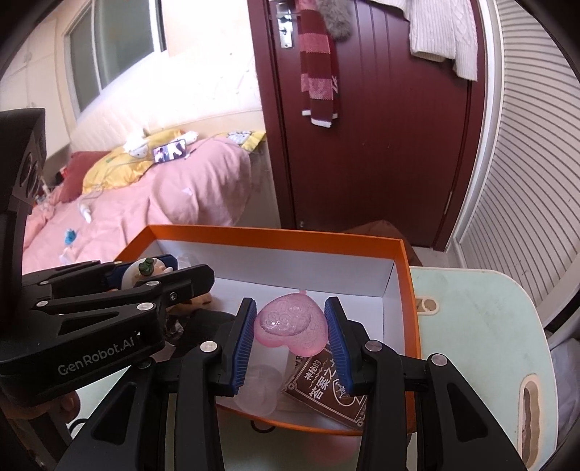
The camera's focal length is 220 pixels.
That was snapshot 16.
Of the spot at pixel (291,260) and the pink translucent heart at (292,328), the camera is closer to the pink translucent heart at (292,328).
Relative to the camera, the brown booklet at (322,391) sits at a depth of 0.11m.
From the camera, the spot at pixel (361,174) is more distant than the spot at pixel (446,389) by 0.75m.
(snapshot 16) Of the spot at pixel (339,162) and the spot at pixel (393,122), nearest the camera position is the spot at pixel (393,122).
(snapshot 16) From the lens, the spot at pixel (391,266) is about 0.16m away.
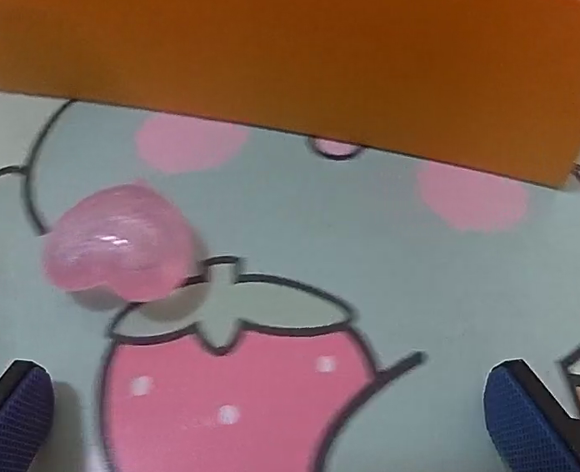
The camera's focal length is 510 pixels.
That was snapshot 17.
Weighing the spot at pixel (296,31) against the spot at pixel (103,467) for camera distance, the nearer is the spot at pixel (103,467).
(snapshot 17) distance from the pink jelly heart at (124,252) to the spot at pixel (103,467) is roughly 0.05m
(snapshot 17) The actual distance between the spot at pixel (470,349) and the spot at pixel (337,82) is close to 0.08m.
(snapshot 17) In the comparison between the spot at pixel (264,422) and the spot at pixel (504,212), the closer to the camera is the spot at pixel (264,422).
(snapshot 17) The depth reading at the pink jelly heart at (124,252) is 0.12m.
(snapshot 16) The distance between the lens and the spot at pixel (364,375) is 0.06m.
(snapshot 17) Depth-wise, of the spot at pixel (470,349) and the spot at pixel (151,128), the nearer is the spot at pixel (470,349).
